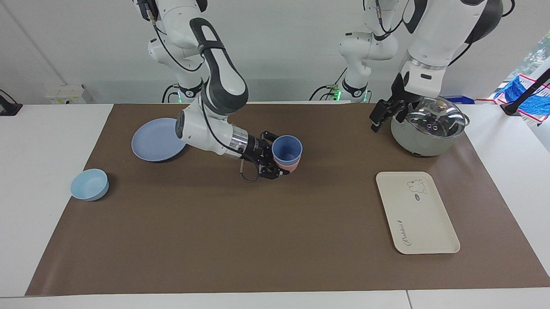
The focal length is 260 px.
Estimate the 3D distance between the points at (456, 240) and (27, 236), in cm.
141.7
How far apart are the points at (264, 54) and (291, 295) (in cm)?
145.0
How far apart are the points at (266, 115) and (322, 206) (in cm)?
49.4
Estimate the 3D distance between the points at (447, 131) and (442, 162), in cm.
13.7
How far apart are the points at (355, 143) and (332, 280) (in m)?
0.558
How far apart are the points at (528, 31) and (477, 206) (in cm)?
149.5
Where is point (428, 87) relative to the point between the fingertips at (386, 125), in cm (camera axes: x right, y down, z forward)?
-0.1, -5.2, -19.9
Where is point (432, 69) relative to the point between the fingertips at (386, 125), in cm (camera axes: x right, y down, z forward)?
1.5, -9.2, -18.7
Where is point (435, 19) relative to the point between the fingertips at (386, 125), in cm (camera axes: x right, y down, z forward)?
-1.2, -16.6, -24.2
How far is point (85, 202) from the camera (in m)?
0.932
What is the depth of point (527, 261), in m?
0.851
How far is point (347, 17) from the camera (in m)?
1.554
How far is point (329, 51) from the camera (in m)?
1.738
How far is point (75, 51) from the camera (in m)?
1.658
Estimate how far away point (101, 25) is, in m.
1.535
